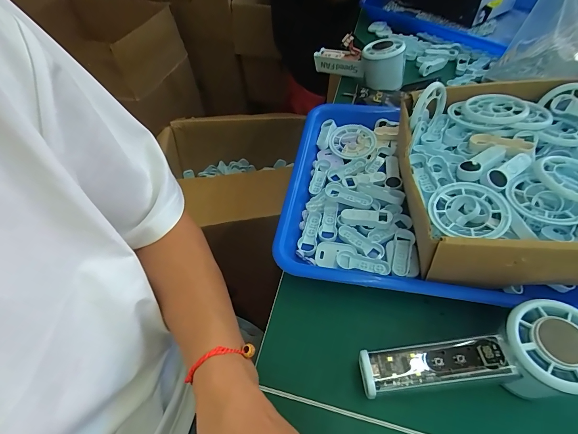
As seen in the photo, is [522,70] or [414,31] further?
[414,31]

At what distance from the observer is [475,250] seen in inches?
8.85

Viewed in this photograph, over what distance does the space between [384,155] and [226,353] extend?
28.4 cm

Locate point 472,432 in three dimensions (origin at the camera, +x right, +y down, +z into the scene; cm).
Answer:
(13.1, 15.3, 22.3)

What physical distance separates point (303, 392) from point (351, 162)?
0.805 feet

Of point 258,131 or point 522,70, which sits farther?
point 258,131

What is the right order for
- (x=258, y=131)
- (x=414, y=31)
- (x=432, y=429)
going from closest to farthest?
(x=432, y=429), (x=414, y=31), (x=258, y=131)

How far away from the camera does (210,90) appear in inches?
52.07

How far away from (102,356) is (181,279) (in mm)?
75

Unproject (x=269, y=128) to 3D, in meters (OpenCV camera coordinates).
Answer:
(-0.050, -0.233, 0.823)

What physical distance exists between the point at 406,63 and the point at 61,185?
0.520 metres

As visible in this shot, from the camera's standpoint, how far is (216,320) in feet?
0.791

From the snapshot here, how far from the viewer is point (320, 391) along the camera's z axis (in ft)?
0.808

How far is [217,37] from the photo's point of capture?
1164 millimetres

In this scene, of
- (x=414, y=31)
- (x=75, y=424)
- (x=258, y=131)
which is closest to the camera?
(x=75, y=424)

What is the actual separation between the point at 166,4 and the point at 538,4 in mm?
1131

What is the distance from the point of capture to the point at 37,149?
0.558 ft

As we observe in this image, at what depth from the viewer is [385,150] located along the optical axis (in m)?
0.380

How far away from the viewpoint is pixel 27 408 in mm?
175

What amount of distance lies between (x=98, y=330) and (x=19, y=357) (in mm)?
49

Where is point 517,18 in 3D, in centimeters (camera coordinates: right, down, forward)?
(38.9, -33.7, 53.1)

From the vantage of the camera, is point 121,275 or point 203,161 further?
point 203,161

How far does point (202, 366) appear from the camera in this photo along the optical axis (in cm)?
21.7
